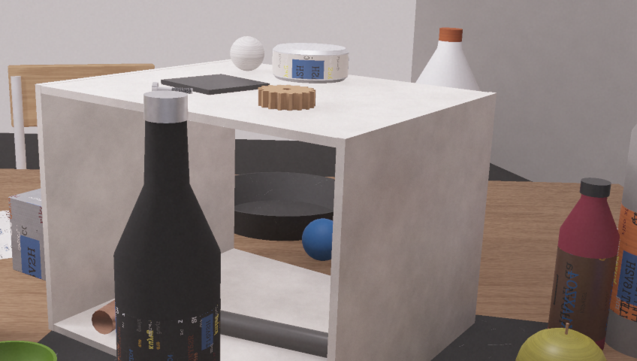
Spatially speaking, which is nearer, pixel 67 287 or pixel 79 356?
pixel 79 356

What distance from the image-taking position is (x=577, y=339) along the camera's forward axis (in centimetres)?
72.9

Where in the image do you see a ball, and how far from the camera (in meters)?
(318, 239), 1.072 meters

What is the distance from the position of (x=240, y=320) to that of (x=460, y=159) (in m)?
0.279

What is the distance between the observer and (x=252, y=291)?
3.199ft

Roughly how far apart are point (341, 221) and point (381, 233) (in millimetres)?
71

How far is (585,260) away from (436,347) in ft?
0.582

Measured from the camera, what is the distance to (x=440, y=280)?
0.824 meters

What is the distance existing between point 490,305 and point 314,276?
0.716ft

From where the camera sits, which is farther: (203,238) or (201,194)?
(201,194)

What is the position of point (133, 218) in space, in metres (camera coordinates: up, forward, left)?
(-0.026, 0.569, 0.129)

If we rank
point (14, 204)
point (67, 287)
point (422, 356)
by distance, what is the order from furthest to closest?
point (14, 204) → point (67, 287) → point (422, 356)

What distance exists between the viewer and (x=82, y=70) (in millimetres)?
2421

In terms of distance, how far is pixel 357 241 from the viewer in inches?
26.05

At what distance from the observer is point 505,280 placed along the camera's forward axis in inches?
41.65

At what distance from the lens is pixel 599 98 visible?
159.91 inches

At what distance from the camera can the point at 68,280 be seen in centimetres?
87.8

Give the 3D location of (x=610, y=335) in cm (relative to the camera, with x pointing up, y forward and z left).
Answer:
(-16.8, 88.5, -31.6)
